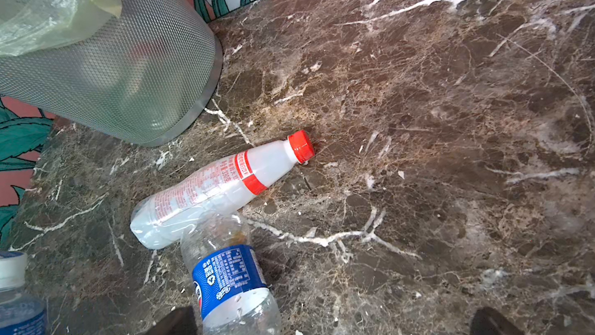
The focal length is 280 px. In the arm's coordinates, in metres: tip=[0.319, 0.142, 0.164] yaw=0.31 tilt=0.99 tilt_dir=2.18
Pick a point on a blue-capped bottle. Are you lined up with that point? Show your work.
Blue-capped bottle: at (242, 323)
Going straight down, the gripper lands at: (406, 316)
Error right in the picture: about -0.117 m
Error up in the picture: about -0.005 m
Picture right, in the arm's axes = (cos(yaw), sin(yaw)) = (cos(0.31), sin(0.31)) = (0.952, 0.305)
Picture up, in the arm's axes = (-sin(yaw), cos(yaw)) = (-0.305, 0.952)
Move = error right * picture right + error up * picture up = -0.117 * (0.952, 0.305) + (-0.005) * (-0.305, 0.952) = (-0.110, -0.040) m
Target = tip + move = (0.319, 0.142) + (-0.110, -0.040) = (0.209, 0.102) m
Length of the move = sqrt((-0.110)^2 + (-0.040)^2) = 0.117 m
Lined up (within 0.02 m)? 0.117 >= 0.02, so no
